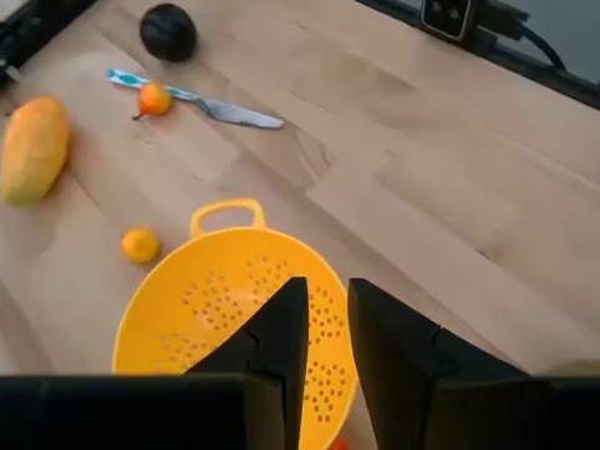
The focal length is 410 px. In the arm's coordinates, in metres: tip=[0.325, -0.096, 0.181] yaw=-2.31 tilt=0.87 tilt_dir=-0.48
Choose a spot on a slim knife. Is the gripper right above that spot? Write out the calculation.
Slim knife: at (203, 105)
Where the gripper would land: (391, 381)
Error right in the image: about -0.153 m
Error up in the image: about 0.263 m
Image right, in the arm's axes = (cos(yaw), sin(yaw)) = (cos(-2.31), sin(-2.31)) = (-0.674, -0.739)
Image up, in the arm's axes = (-sin(yaw), cos(yaw)) = (0.739, -0.674)
Move = error right * image right + error up * image up = -0.153 * (-0.674, -0.739) + 0.263 * (0.739, -0.674) = (0.297, -0.064) m
New position = tip + move = (0.325, -0.096) + (0.297, -0.064) = (0.622, -0.160) m
Distance to move = sqrt(0.297^2 + (-0.064)^2) = 0.304 m
Lined up (within 0.02 m)? 0.304 >= 0.02, so no
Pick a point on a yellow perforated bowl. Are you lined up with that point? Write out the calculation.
Yellow perforated bowl: at (211, 295)
Where the gripper would land: (391, 381)
Error right in the image: about -0.118 m
Error up in the image: about 0.059 m
Image right, in the arm's axes = (cos(yaw), sin(yaw)) = (cos(-2.31), sin(-2.31)) = (-0.674, -0.739)
Image up, in the arm's axes = (-sin(yaw), cos(yaw)) = (0.739, -0.674)
Move = error right * image right + error up * image up = -0.118 * (-0.674, -0.739) + 0.059 * (0.739, -0.674) = (0.123, 0.047) m
New position = tip + move = (0.325, -0.096) + (0.123, 0.047) = (0.448, -0.049) m
Distance to move = sqrt(0.123^2 + 0.047^2) = 0.132 m
Lined up (within 0.02 m)? 0.132 >= 0.02, so no
